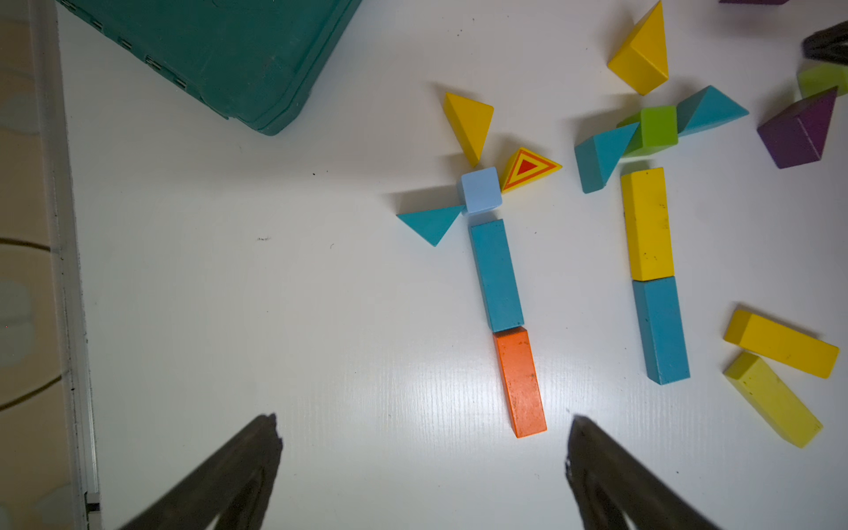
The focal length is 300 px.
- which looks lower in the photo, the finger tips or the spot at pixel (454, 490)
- the spot at pixel (454, 490)
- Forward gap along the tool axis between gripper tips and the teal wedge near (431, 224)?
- 16.8 cm
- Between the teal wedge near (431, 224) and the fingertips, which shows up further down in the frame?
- the fingertips
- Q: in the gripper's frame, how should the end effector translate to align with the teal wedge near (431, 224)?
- right by 0.6 cm, then up by 0.6 cm
